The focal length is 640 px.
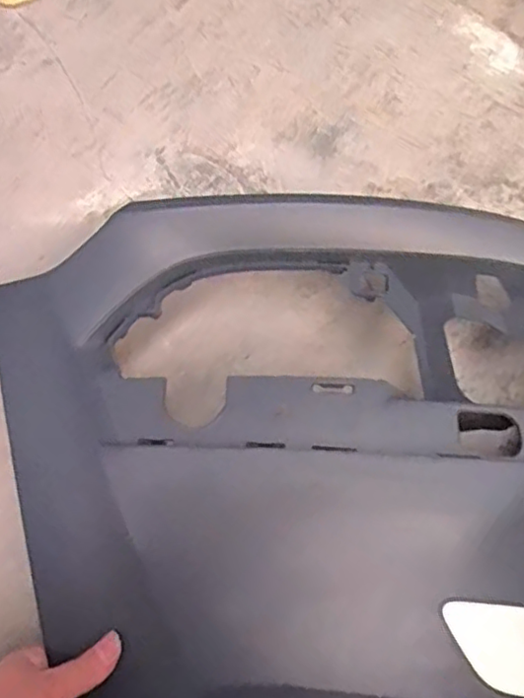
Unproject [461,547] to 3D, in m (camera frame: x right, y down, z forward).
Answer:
(0.128, 0.130, 0.448)

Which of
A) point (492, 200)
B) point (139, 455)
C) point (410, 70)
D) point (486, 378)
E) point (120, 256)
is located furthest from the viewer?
point (410, 70)

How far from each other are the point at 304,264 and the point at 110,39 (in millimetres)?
498

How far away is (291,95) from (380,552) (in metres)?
0.615

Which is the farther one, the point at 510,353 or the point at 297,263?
the point at 510,353

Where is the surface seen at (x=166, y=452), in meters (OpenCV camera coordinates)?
(-0.073, 0.077, 0.477)

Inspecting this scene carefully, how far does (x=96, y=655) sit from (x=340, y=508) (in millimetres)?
191

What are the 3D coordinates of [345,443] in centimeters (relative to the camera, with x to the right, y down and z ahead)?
(5.8, 6.7, 47.3)

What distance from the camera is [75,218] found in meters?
0.705

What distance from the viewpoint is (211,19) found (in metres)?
0.887

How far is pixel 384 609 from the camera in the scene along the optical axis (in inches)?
17.23

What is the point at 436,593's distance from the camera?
44.0 cm

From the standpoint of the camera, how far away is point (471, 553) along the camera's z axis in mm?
447

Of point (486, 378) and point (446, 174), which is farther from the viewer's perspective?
point (446, 174)

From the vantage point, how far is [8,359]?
0.538m

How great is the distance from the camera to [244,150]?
0.777 meters

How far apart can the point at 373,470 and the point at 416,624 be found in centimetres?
9.9

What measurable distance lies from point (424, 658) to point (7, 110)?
2.406 ft

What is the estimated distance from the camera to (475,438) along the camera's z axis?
1.784 ft

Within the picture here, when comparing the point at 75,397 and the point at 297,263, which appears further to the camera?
the point at 297,263

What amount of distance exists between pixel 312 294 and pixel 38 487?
35.3cm

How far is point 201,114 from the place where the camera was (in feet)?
2.624

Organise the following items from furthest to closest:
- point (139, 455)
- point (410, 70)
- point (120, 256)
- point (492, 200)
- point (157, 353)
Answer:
point (410, 70) → point (492, 200) → point (157, 353) → point (120, 256) → point (139, 455)
